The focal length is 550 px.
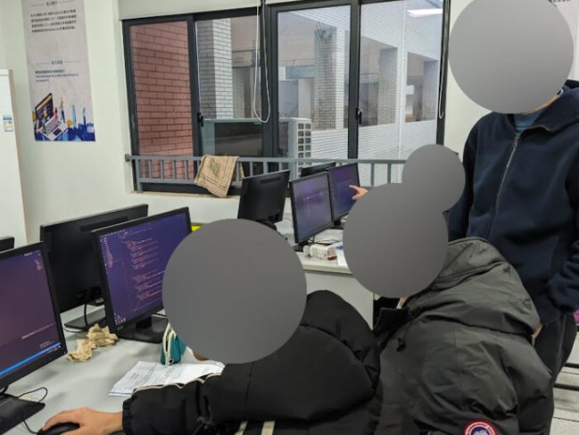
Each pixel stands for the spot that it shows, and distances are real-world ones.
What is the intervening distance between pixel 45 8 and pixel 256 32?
1.83 m

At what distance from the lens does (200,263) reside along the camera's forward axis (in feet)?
1.66

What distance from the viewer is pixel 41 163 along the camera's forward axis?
481 cm

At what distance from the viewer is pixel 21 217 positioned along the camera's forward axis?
14.8ft

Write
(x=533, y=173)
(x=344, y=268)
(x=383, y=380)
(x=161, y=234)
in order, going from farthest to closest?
(x=344, y=268), (x=161, y=234), (x=533, y=173), (x=383, y=380)

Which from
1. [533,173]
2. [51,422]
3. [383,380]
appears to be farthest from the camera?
[533,173]

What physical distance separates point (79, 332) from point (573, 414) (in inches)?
89.4

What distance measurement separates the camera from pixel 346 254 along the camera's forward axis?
80cm

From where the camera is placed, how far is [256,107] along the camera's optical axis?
14.3 feet

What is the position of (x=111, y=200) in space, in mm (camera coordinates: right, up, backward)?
(-1531, 145, -4657)

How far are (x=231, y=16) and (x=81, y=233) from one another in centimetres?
284

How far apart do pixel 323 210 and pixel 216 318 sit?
2906 mm

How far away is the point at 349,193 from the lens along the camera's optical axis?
3711 millimetres

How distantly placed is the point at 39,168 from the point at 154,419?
14.0 ft

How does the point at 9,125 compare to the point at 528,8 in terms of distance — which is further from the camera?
the point at 9,125

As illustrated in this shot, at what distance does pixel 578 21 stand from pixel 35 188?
4332mm

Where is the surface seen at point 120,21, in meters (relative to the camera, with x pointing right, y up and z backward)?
(-1.38, 1.60, -4.51)

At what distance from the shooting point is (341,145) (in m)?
4.18

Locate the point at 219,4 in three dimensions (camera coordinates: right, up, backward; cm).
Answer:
(-53, 161, -425)

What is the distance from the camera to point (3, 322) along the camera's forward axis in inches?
53.3

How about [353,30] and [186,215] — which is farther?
[353,30]

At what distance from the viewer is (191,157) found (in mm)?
4549

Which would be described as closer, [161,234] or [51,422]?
[51,422]
